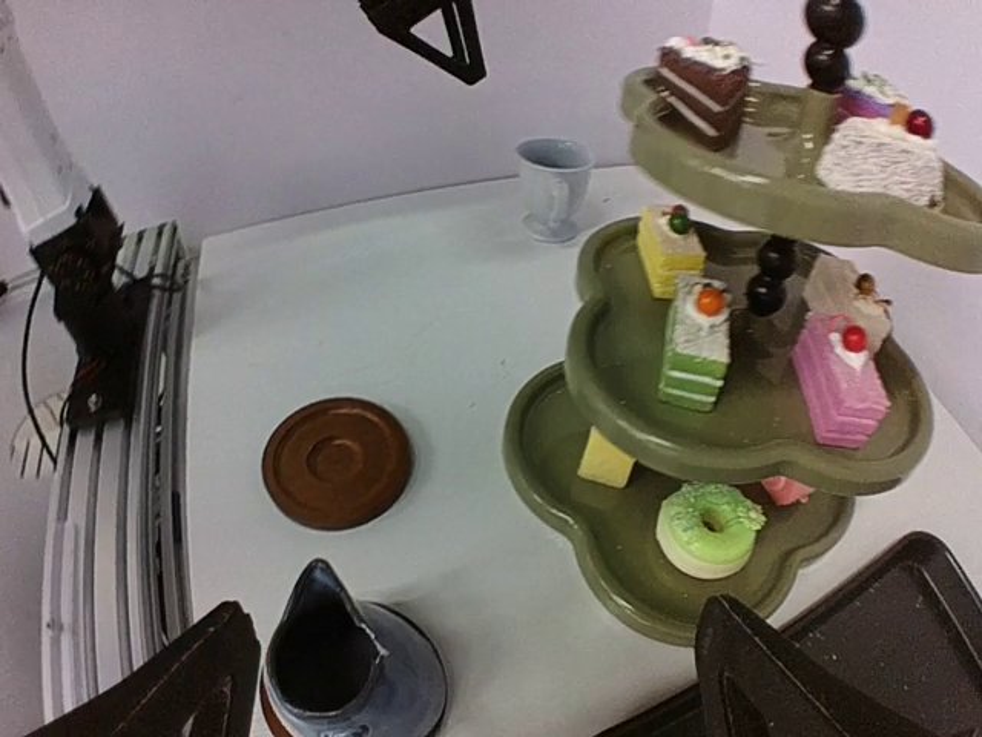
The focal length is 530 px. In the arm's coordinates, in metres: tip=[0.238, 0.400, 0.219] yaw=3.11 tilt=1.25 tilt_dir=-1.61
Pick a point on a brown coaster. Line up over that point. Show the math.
Brown coaster: at (339, 456)
Spot straight below the gripper: (474, 736)
Error right in the picture ≈ -0.095 m
Error up in the picture ≈ 0.189 m
Picture right, in the arm's axes = (cos(yaw), sin(yaw)) = (cos(3.11), sin(3.11)) = (-1.000, 0.032)
Picture up, in the arm's axes = (-sin(yaw), cos(yaw)) = (-0.032, -1.000)
Move = error right × picture right + error up × picture up = -0.095 × (-1.000, 0.032) + 0.189 × (-0.032, -1.000) = (0.089, -0.192) m
Target = tip + move = (0.238, 0.400) + (0.089, -0.192) = (0.327, 0.208) m
Distance to move = √(0.089² + (-0.192)²) = 0.212 m
Lined up before moving (within 0.02 m)? 0.212 ≥ 0.02, so no
